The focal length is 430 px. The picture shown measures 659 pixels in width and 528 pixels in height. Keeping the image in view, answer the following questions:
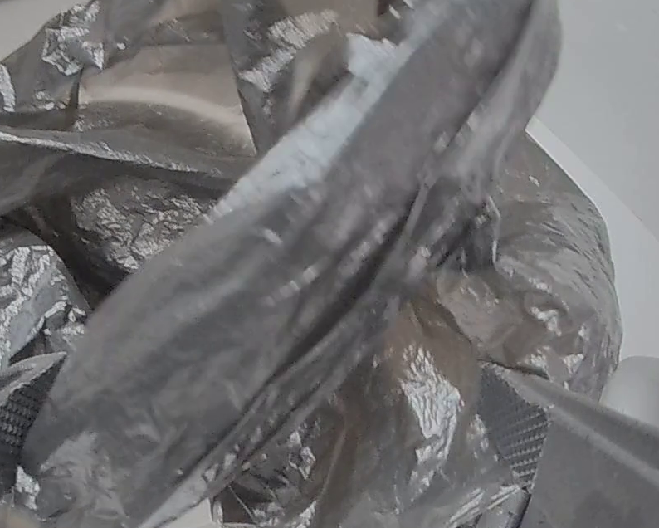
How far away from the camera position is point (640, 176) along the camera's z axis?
0.996 m

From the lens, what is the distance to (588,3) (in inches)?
32.17

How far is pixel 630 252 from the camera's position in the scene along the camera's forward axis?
3.157 feet

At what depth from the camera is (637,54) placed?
82.6 cm

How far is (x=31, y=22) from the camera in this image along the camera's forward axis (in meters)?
0.481

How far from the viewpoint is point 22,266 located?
13.7 centimetres

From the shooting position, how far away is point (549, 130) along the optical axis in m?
1.067
